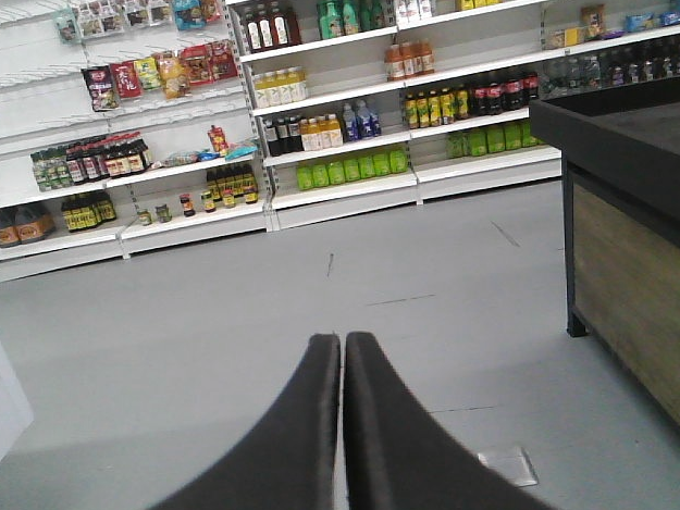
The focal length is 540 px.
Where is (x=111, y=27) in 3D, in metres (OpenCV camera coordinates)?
(-1.326, -1.323, 3.108)

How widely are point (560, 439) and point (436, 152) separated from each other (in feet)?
7.822

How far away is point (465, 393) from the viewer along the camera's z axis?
5.091ft

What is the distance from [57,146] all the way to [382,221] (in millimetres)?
2084

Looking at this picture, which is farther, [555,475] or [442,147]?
[442,147]

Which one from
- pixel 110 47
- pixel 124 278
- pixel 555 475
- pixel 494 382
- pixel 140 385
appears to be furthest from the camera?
pixel 110 47

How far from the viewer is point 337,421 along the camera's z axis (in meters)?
0.097

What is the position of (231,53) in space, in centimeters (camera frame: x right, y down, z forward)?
(-65.1, -120.7, 319.9)

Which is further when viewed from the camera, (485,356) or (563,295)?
(563,295)

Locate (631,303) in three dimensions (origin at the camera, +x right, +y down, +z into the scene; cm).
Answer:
(68.3, 11.5, 127.6)

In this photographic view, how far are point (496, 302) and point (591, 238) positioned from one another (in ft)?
1.937

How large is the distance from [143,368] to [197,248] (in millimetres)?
1266

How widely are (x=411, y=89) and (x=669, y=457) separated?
250.0cm

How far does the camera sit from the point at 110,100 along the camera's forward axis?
3.252m

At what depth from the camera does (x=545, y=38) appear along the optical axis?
319.4cm

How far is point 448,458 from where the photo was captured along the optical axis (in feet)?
0.238

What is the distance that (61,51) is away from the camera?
316.9 cm

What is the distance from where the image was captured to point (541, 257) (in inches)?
89.08

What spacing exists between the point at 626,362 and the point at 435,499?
150.1cm

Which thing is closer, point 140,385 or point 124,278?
point 140,385

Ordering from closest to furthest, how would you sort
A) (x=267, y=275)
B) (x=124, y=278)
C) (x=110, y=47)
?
1. (x=267, y=275)
2. (x=124, y=278)
3. (x=110, y=47)

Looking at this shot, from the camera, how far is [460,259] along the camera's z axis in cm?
238.5

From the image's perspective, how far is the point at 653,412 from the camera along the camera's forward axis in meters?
1.358
